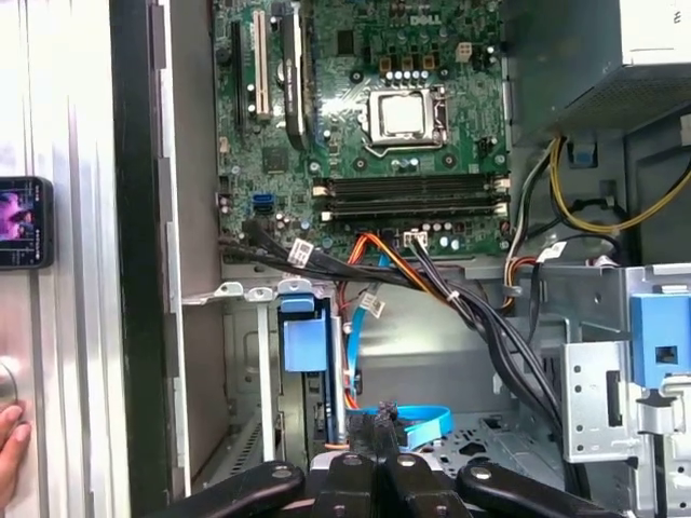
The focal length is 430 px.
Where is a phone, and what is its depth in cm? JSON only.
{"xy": [27, 220], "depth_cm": 36.2}
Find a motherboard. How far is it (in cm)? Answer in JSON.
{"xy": [361, 107], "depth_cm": 36.1}
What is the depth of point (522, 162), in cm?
37.2
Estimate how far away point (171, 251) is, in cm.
20.9
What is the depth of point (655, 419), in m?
0.213
